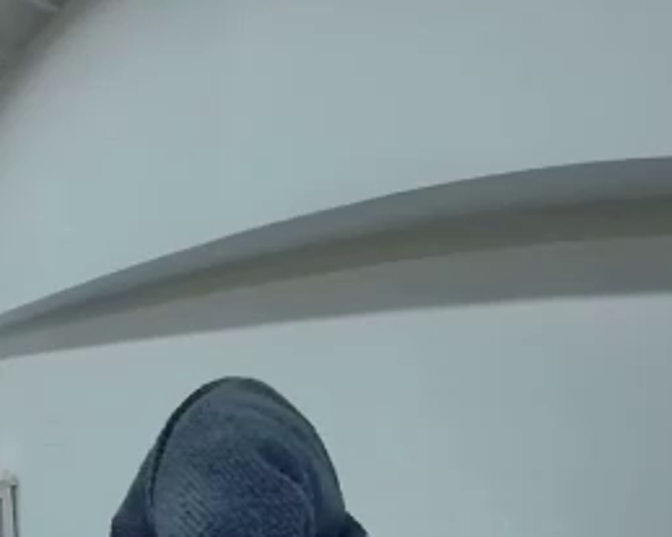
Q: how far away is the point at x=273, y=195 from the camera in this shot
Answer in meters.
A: About 0.753 meters
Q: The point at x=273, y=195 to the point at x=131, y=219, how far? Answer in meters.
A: About 0.419 meters
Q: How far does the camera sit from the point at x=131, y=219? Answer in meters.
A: About 0.914 meters
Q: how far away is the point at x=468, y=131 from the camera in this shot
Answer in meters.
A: About 0.641 meters
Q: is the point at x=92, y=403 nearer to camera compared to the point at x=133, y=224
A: No
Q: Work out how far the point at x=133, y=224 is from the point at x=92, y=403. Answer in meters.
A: About 0.639 meters
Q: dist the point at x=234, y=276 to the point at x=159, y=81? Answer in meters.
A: About 0.590 meters
